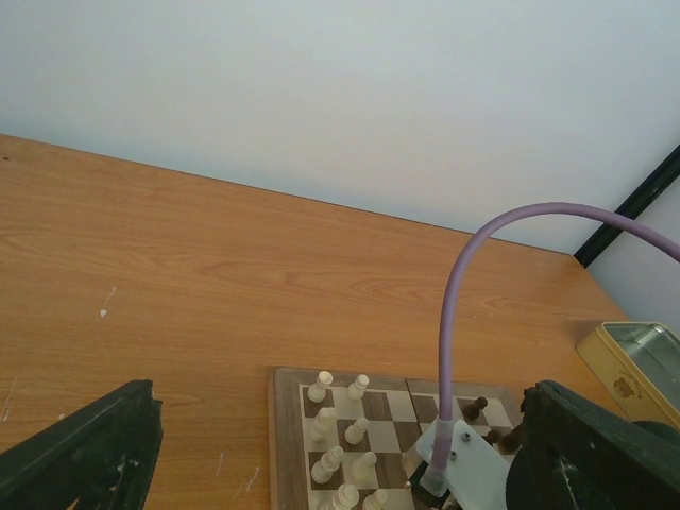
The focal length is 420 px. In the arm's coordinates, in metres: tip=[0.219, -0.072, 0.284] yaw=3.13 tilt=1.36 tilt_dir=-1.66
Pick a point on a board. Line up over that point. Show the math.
Board: pixel (397, 406)
Going straight down, the gripper lands: below the picture
Offset right in the picture ≈ 0.154 m
Offset up in the picture ≈ 0.185 m
Picture right, in the arm's axes = (cos(yaw), sin(yaw)) = (cos(3.13), sin(3.13)) = (-1.000, 0.012)
Picture up, in the arm's axes = (-sin(yaw), cos(yaw)) = (-0.012, -1.000)
Move = offset right · picture right + offset up · picture up = 0.154 · (-1.000, 0.012) + 0.185 · (-0.012, -1.000) = (-0.156, -0.183) m
Goal = tip + move = (0.219, -0.072) + (-0.156, -0.183) = (0.063, -0.255) m
Distance to move = √((-0.156)² + (-0.183)²) = 0.240 m
Lined up before the move (within 0.02 m)? 0.240 ≥ 0.02, so no
